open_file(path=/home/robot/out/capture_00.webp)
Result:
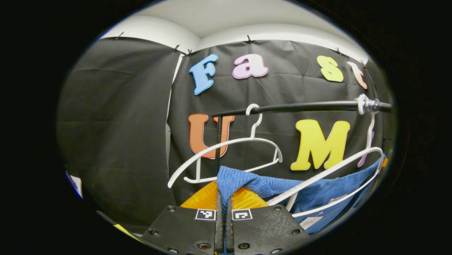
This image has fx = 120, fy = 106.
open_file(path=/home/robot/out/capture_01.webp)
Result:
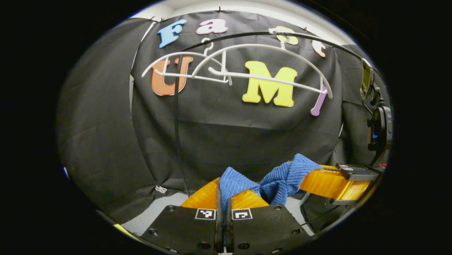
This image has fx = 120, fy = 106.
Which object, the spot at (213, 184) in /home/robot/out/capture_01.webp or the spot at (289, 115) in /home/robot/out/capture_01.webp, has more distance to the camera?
spot at (289, 115) in /home/robot/out/capture_01.webp
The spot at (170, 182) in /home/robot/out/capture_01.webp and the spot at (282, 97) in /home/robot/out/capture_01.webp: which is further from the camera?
spot at (170, 182) in /home/robot/out/capture_01.webp
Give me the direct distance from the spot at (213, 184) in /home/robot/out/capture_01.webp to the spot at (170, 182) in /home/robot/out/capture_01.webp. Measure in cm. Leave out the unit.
91.3
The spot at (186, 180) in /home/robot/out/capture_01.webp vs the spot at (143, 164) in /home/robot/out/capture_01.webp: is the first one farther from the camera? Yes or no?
yes
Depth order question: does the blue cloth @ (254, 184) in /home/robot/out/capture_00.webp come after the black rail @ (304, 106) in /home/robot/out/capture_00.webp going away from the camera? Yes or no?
no
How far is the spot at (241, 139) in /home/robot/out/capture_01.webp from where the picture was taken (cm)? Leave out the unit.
63.2
